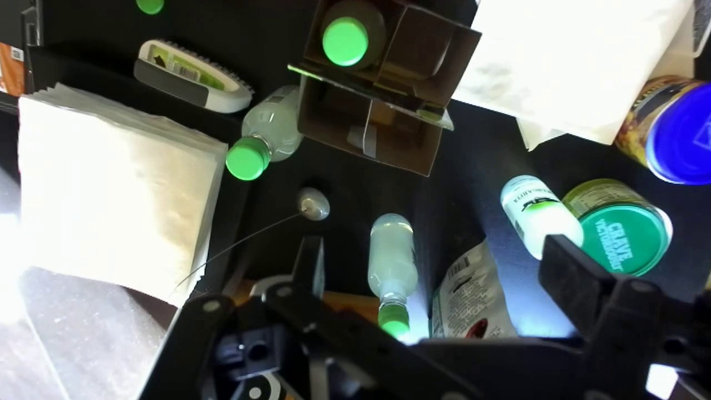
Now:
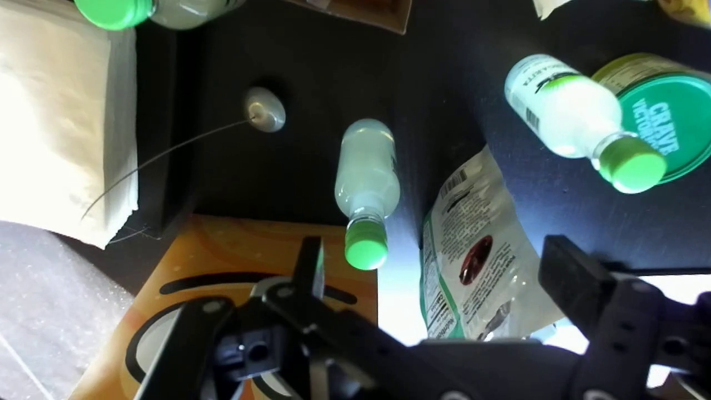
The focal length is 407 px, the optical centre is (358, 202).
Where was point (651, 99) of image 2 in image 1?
[609, 219]
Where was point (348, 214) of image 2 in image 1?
[379, 296]
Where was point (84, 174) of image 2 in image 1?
[179, 252]
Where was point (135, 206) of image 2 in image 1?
[203, 273]
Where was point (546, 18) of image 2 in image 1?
[532, 150]
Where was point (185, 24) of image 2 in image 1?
[276, 159]
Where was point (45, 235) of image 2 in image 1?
[117, 289]
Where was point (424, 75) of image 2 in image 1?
[438, 184]
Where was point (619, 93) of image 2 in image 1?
[583, 214]
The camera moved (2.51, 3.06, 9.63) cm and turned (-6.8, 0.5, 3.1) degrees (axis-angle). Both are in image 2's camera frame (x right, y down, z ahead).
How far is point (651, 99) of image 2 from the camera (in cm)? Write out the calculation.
Same point in image 1: (609, 219)
Lens distortion: small
With the camera's turn undone = (609, 219) rotated by (6.8, -0.5, -3.1) degrees = (604, 157)
Disparity in y = 157 - 99 = 58 px
Pixels from centre = 157 - 202 = -45 px
Depth = (focal length * move down - pixels from centre * move ahead) / disparity = (407 * 3.06 - (-45) * 9.63) / 58 = (1245.42 - (-433.35)) / 58 = 1678.77 / 58 = 28.9 cm
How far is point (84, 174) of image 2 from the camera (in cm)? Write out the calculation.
Same point in image 1: (179, 252)
Lens distortion: small
With the camera's turn undone = (179, 252) rotated by (6.8, -0.5, -3.1) degrees = (178, 213)
Disparity in x = 178 - 84 = 94 px
Pixels from centre = 178 - 358 = -180 px
Depth = (focal length * move right - pixels from centre * move ahead) / disparity = (407 * 2.51 - (-180) * 9.63) / 94 = (1021.57 - (-1733.4)) / 94 = 2754.97 / 94 = 29.3 cm
